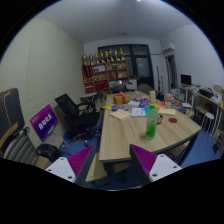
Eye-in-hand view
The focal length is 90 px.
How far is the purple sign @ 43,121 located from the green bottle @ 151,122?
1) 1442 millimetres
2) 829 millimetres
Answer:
1)
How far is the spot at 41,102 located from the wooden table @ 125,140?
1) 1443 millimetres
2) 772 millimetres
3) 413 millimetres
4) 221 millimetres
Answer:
1)
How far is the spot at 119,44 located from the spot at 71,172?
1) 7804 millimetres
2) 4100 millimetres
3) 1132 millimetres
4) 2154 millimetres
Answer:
2)
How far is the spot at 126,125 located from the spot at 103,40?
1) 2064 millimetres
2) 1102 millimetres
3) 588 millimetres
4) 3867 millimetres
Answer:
4)
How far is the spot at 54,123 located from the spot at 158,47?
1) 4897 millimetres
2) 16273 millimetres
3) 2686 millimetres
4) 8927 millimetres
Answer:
1)
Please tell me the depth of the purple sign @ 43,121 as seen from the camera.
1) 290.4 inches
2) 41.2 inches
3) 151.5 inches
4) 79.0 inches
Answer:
2)
